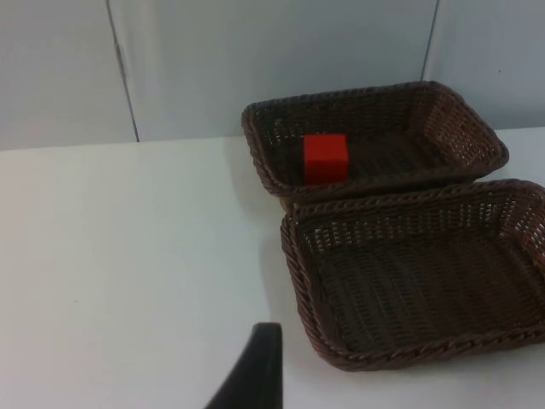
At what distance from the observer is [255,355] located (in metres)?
0.096

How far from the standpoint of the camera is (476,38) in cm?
70.0

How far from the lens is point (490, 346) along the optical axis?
1.424 ft

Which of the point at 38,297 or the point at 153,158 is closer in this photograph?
the point at 38,297

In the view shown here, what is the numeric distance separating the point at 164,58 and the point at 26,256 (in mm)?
287

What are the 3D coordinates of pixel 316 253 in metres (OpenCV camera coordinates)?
(0.048, 0.053, 0.559)

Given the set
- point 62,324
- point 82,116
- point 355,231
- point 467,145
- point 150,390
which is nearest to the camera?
point 150,390

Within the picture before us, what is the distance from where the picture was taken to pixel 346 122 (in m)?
0.719

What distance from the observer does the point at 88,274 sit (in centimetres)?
56.4

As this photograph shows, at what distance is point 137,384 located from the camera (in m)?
0.469

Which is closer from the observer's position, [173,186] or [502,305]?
[502,305]

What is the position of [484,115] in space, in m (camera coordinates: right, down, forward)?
(0.315, -0.133, 0.786)

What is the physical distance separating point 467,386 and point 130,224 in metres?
0.399

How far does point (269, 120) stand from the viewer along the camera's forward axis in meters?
0.695

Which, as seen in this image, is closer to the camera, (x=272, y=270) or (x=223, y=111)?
(x=272, y=270)

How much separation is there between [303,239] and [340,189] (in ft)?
0.229

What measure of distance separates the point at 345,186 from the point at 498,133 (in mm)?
327

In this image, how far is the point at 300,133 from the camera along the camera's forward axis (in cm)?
71.3

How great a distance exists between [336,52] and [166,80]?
224mm

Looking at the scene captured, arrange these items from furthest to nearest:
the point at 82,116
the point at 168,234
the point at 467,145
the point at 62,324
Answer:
1. the point at 82,116
2. the point at 467,145
3. the point at 168,234
4. the point at 62,324

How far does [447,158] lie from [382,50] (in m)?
0.166

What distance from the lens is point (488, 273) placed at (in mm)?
548

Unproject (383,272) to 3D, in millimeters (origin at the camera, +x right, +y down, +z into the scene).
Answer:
(116, 71, 547)
